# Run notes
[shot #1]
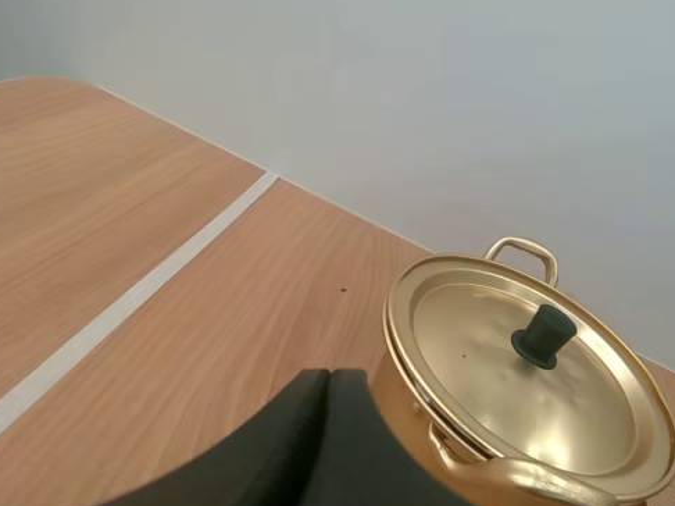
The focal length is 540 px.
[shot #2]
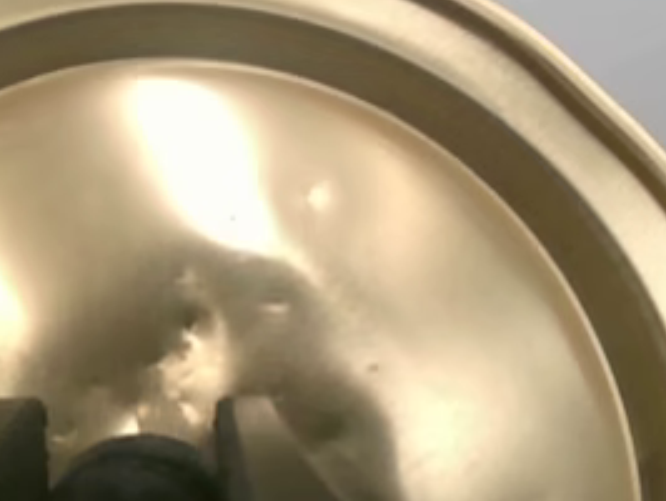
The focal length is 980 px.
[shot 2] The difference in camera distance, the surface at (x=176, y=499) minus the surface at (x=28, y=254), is -2.6 cm.
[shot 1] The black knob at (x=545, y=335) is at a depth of 26.4 cm.
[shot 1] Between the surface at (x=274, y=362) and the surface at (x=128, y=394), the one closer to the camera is the surface at (x=128, y=394).
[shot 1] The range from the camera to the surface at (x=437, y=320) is 27.9 cm.
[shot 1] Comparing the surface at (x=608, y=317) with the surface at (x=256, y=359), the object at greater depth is the surface at (x=608, y=317).
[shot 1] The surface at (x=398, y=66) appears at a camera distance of 42.5 cm.
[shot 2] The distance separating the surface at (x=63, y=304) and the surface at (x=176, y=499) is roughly 3.9 cm.
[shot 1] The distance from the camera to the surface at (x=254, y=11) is 43.8 cm.
